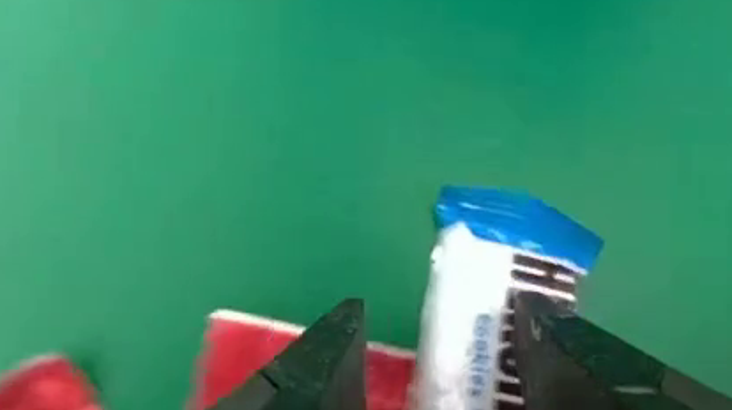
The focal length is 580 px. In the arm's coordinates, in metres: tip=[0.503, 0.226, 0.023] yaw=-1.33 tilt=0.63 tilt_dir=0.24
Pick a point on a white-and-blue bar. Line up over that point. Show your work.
White-and-blue bar: pixel (485, 357)
Spot straight below the gripper: (436, 333)
Error right in the image ≈ 0.009 m
Error up in the image ≈ -0.005 m
Image right, in the arm's axes = (cos(yaw), sin(yaw)) = (cos(-1.33), sin(-1.33)) = (0.238, -0.971)
Image up, in the arm's axes = (-sin(yaw), cos(yaw)) = (0.971, 0.238)
Move = error right * image right + error up * image up = 0.009 * (0.238, -0.971) + (-0.005) * (0.971, 0.238) = (-0.003, -0.010) m
Target = tip + move = (0.503, 0.226) + (-0.003, -0.010) = (0.500, 0.216) m
Length of the move = sqrt((-0.003)^2 + (-0.010)^2) = 0.010 m
Lined up before moving (within 0.02 m)? 0.010 < 0.02, so yes
